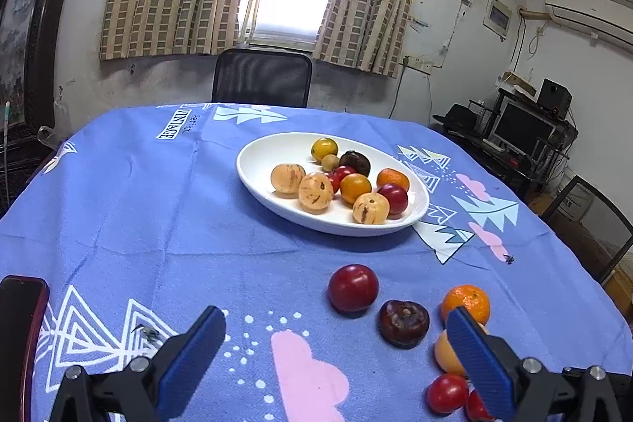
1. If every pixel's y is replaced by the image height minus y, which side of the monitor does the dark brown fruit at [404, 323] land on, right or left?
left
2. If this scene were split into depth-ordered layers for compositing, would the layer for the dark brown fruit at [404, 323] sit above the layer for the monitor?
yes
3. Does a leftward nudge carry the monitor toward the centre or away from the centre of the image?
toward the centre
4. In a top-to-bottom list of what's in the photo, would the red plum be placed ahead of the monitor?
no
